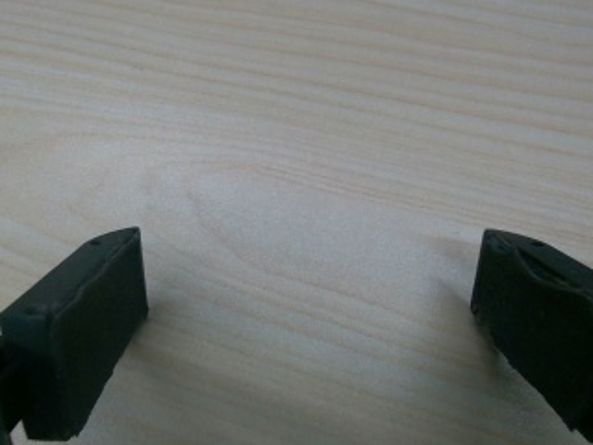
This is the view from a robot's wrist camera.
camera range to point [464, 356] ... 9.8 centimetres
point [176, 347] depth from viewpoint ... 9.5 centimetres
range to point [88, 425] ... 8.6 centimetres
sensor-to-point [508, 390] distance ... 9.5 centimetres
